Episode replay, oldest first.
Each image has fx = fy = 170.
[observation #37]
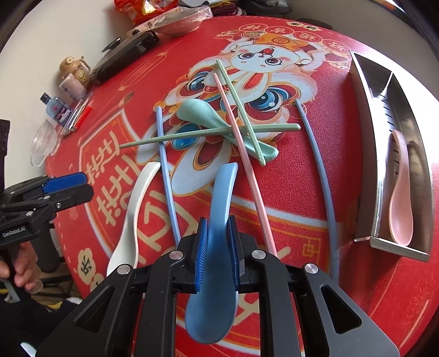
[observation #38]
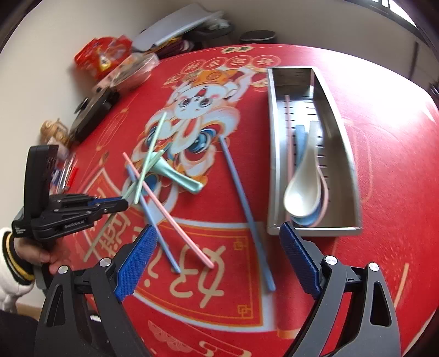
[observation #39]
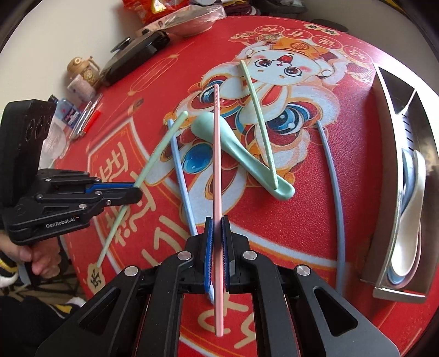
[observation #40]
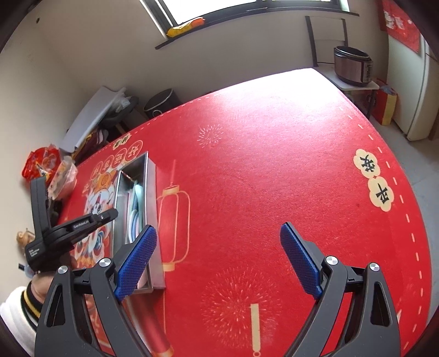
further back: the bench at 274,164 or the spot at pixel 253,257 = the bench at 274,164
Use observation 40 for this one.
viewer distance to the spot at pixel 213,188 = 0.277m
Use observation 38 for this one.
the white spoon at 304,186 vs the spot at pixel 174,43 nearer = the white spoon at 304,186
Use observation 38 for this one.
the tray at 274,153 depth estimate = 0.171m
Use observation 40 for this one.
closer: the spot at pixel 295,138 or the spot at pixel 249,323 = the spot at pixel 249,323
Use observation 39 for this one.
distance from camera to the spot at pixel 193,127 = 0.186m
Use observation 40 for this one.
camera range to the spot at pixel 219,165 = 0.299m
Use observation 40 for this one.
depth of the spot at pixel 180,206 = 0.284m
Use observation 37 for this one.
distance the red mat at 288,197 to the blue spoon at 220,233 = 0.067m
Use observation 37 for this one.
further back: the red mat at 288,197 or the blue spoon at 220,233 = the red mat
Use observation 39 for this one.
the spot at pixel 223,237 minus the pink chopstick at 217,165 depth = -0.044m
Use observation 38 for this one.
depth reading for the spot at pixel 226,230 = 0.194m
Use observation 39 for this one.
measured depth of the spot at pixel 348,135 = 0.136m
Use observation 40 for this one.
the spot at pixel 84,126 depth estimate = 0.822m
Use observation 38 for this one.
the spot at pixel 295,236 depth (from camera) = 0.093m
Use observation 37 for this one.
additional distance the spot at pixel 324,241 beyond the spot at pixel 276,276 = 0.053m
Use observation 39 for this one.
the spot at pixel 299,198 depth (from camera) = 0.134m
